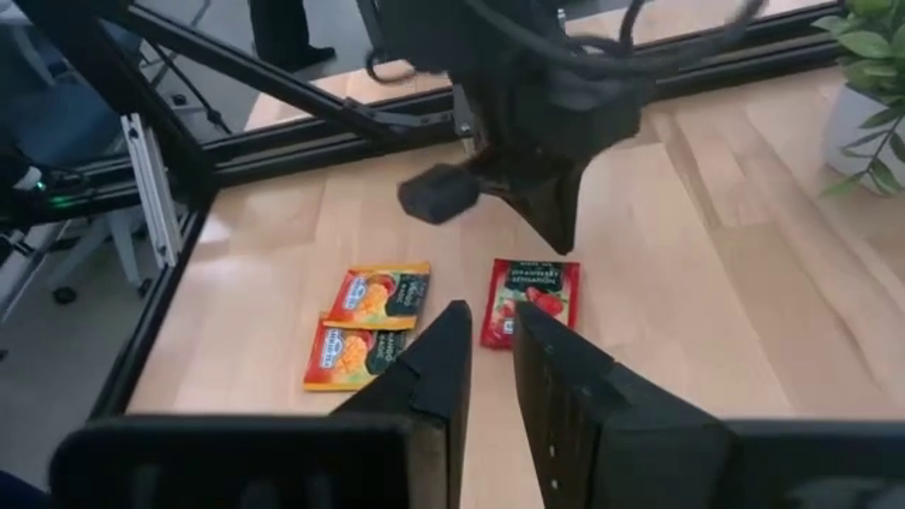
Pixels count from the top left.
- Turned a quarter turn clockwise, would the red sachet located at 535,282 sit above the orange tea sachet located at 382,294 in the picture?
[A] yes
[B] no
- B
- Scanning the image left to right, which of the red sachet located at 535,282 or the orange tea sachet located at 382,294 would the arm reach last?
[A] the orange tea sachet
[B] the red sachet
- B
